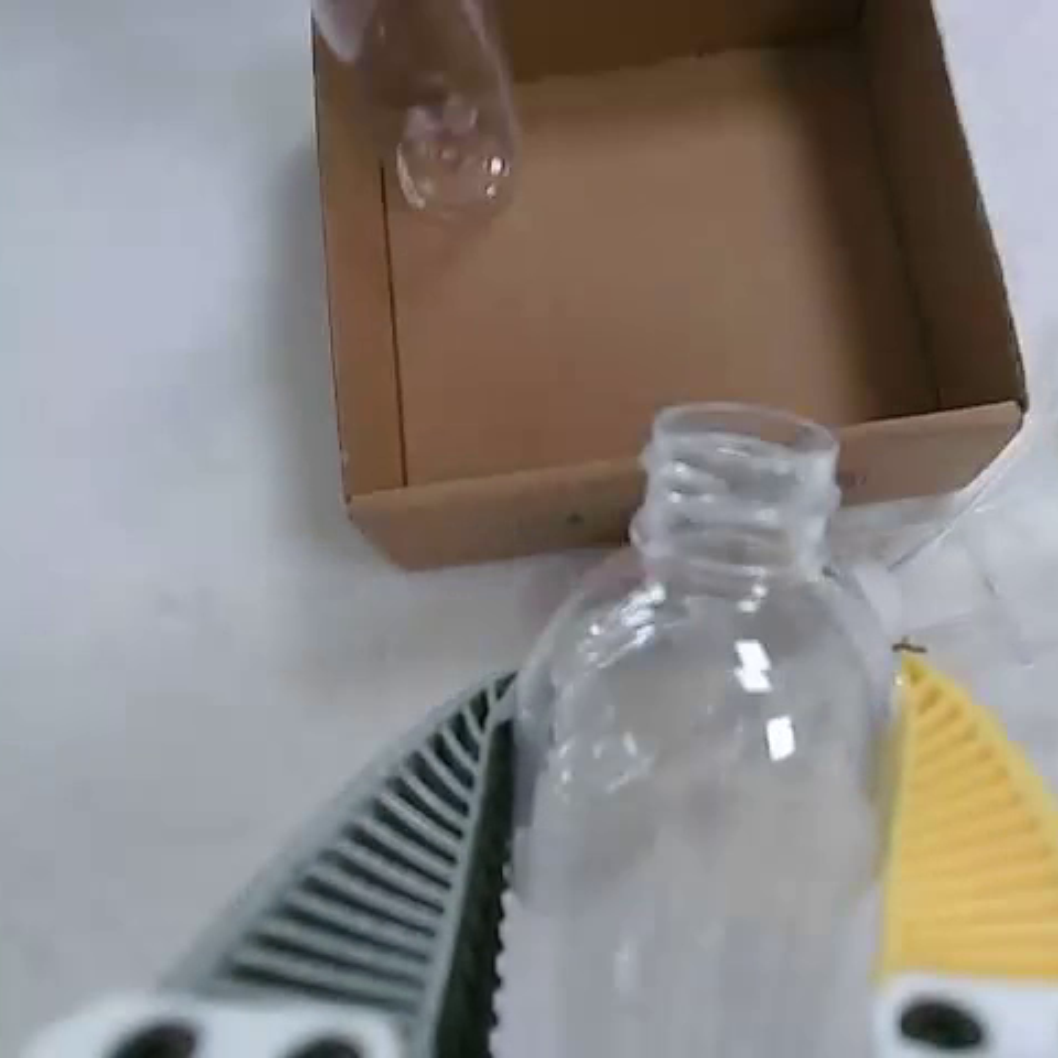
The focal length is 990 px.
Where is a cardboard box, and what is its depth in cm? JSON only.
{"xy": [746, 214], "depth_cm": 30.2}
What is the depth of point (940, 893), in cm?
10.4
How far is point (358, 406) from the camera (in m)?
0.24
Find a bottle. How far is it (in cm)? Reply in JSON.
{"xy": [750, 821], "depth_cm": 12.1}
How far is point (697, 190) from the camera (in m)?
0.30
